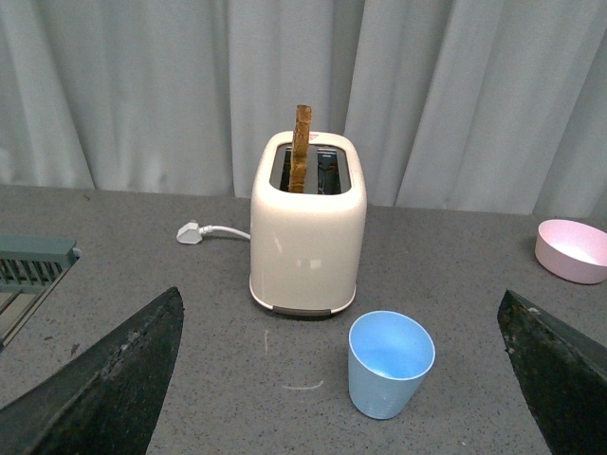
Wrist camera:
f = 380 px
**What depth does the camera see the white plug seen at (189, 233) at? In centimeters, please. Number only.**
58.3

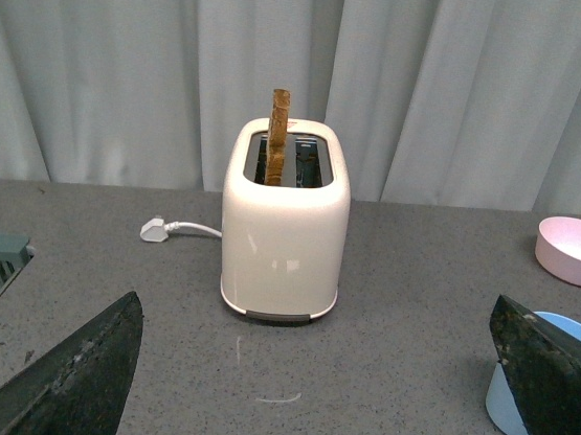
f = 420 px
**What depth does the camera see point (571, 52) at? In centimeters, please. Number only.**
59.3

